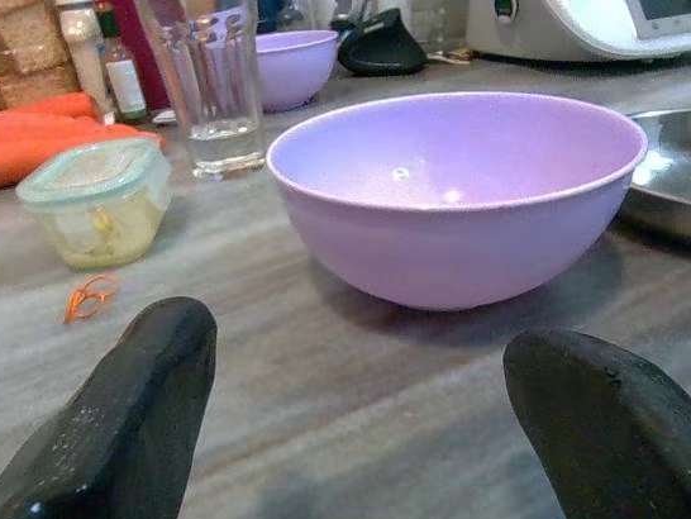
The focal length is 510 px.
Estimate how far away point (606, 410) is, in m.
0.073
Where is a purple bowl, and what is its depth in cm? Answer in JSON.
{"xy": [453, 189], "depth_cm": 26.1}
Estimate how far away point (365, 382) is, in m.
0.186
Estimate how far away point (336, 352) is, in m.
0.202
